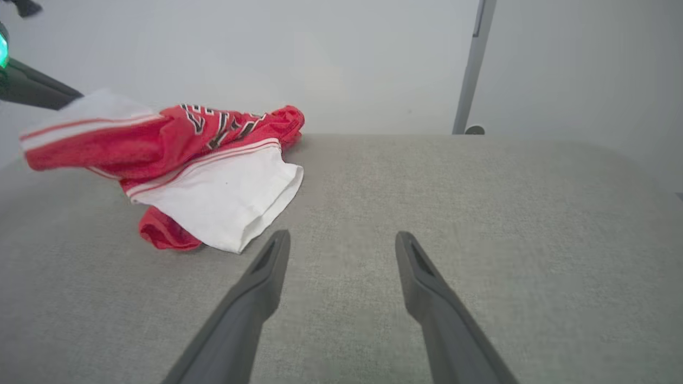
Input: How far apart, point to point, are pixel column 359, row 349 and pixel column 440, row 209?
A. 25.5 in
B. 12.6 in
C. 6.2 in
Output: C
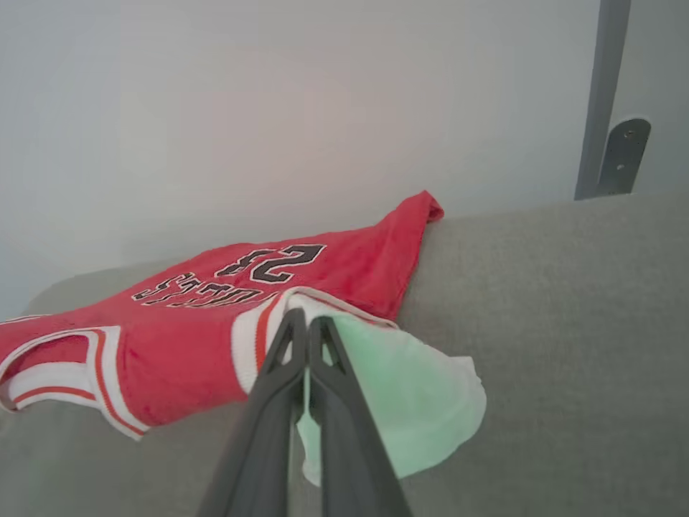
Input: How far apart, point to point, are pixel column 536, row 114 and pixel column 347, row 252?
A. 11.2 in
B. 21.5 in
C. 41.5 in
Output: A
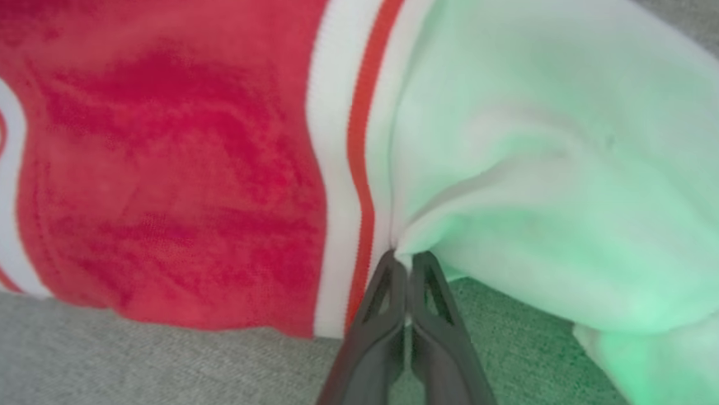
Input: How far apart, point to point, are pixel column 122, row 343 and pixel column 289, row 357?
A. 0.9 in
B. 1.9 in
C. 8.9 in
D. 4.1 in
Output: B
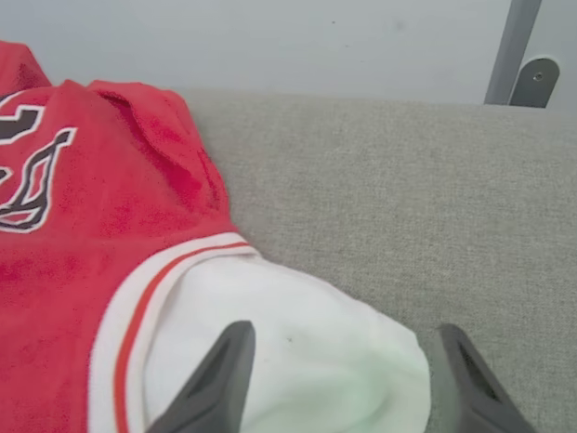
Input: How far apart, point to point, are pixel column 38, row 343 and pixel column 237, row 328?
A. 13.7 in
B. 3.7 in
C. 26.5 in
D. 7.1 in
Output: B
